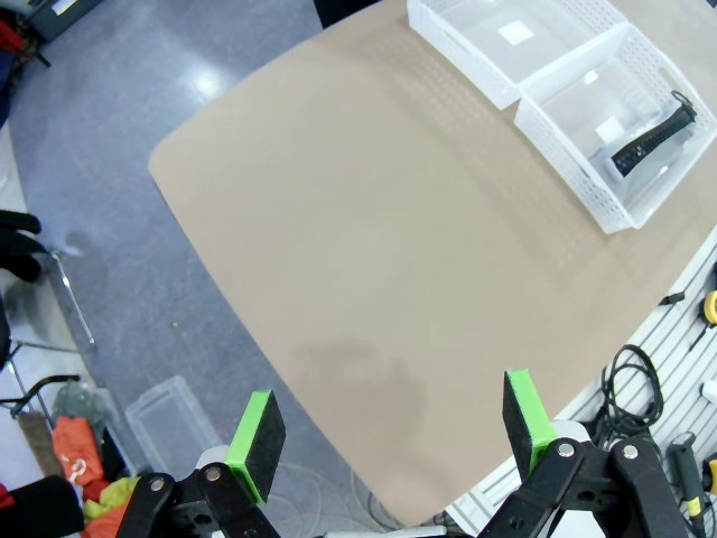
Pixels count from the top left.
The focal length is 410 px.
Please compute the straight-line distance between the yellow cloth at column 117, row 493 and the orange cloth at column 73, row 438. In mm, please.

250 millimetres

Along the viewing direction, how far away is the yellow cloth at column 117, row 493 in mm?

1078 millimetres

